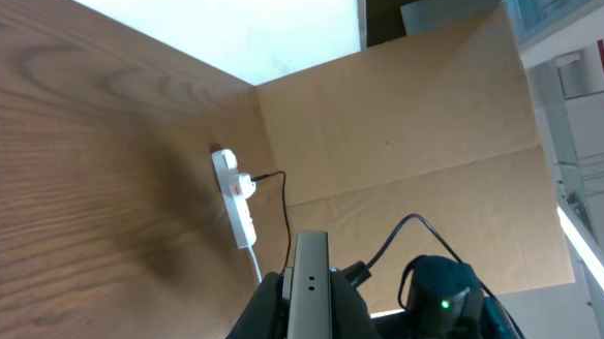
### How much farther from the viewer is the spot at x=541, y=37 than the spot at x=413, y=255?
111.0 cm

### The brown cardboard wall at x=406, y=141 is how far from the camera?
99.7 cm

### Let me know the depth of the spot at x=372, y=60.
100.6 cm

### What's the camera depth reading for the spot at x=17, y=118?
31.6 cm

### Of the spot at x=3, y=253 and the spot at x=487, y=69, which one is farther from the camera?
the spot at x=487, y=69

